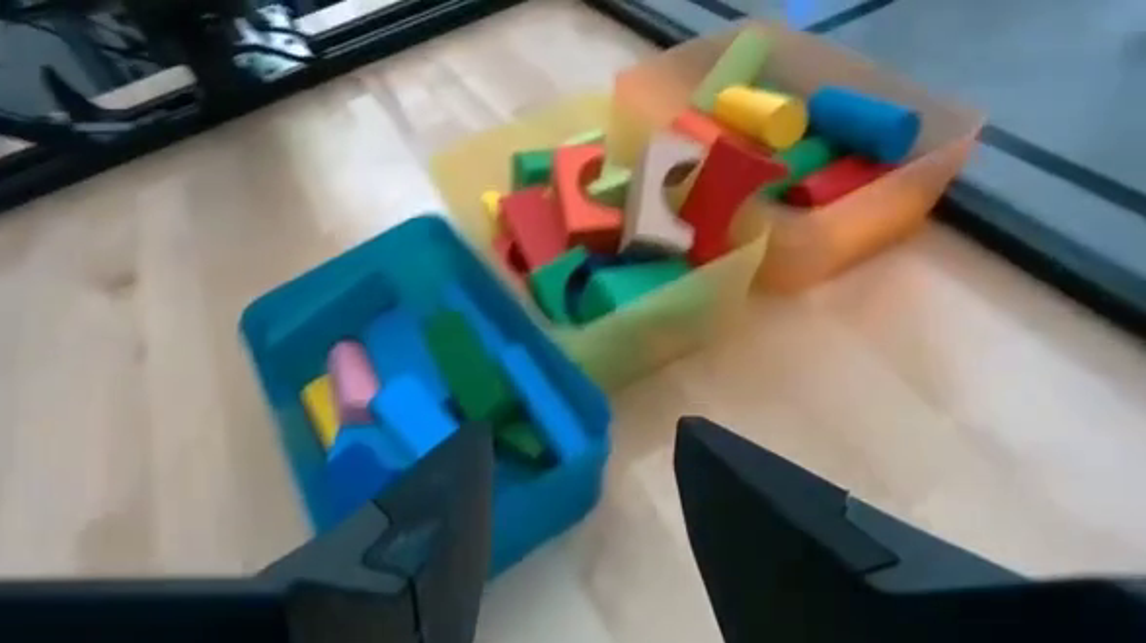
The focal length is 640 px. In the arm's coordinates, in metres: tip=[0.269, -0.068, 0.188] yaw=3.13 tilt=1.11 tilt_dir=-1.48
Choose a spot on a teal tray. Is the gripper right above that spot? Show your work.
Teal tray: at (552, 486)
Going straight down, the gripper lands: below the picture
Gap right in the picture ≈ -0.024 m
Gap up in the picture ≈ 0.073 m
Picture right, in the arm's axes = (cos(yaw), sin(yaw)) = (cos(3.13), sin(3.13)) = (-1.000, 0.012)
Picture up, in the arm's axes = (-sin(yaw), cos(yaw)) = (-0.012, -1.000)
Move = gap right × picture right + gap up × picture up = -0.024 × (-1.000, 0.012) + 0.073 × (-0.012, -1.000) = (0.023, -0.073) m
New position = tip + move = (0.269, -0.068) + (0.023, -0.073) = (0.292, -0.141) m
Distance to move = √(0.023² + (-0.073)²) = 0.077 m
Lined up (within 0.02 m)? 0.077 ≥ 0.02, so no
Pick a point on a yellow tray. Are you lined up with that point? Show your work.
Yellow tray: at (690, 310)
Going straight down, the gripper lands: below the picture
Gap right in the picture ≈ 0.047 m
Gap up in the picture ≈ 0.170 m
Picture right, in the arm's axes = (cos(yaw), sin(yaw)) = (cos(3.13), sin(3.13)) = (-1.000, 0.012)
Picture up, in the arm's axes = (-sin(yaw), cos(yaw)) = (-0.012, -1.000)
Move = gap right × picture right + gap up × picture up = 0.047 × (-1.000, 0.012) + 0.170 × (-0.012, -1.000) = (-0.049, -0.169) m
New position = tip + move = (0.269, -0.068) + (-0.049, -0.169) = (0.220, -0.237) m
Distance to move = √((-0.049)² + (-0.169)²) = 0.176 m
Lined up (within 0.02 m)? 0.176 ≥ 0.02, so no
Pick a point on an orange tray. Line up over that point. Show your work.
Orange tray: at (883, 211)
Going straight down, the gripper lands: below the picture
Gap right in the picture ≈ 0.158 m
Gap up in the picture ≈ 0.226 m
Picture right, in the arm's axes = (cos(yaw), sin(yaw)) = (cos(3.13), sin(3.13)) = (-1.000, 0.012)
Picture up, in the arm's axes = (-sin(yaw), cos(yaw)) = (-0.012, -1.000)
Move = gap right × picture right + gap up × picture up = 0.158 × (-1.000, 0.012) + 0.226 × (-0.012, -1.000) = (-0.161, -0.224) m
New position = tip + move = (0.269, -0.068) + (-0.161, -0.224) = (0.108, -0.292) m
Distance to move = √((-0.161)² + (-0.224)²) = 0.276 m
Lined up before moving (within 0.02 m)? 0.276 ≥ 0.02, so no
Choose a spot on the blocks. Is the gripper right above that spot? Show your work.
Blocks: at (585, 201)
Going straight down, the gripper lands: below the picture
Gap right in the picture ≈ 0.001 m
Gap up in the picture ≈ 0.264 m
Picture right, in the arm's axes = (cos(yaw), sin(yaw)) = (cos(3.13), sin(3.13)) = (-1.000, 0.012)
Picture up, in the arm's axes = (-sin(yaw), cos(yaw)) = (-0.012, -1.000)
Move = gap right × picture right + gap up × picture up = 0.001 × (-1.000, 0.012) + 0.264 × (-0.012, -1.000) = (-0.004, -0.264) m
New position = tip + move = (0.269, -0.068) + (-0.004, -0.264) = (0.265, -0.332) m
Distance to move = √((-0.004)² + (-0.264)²) = 0.264 m
Lined up (within 0.02 m)? 0.264 ≥ 0.02, so no
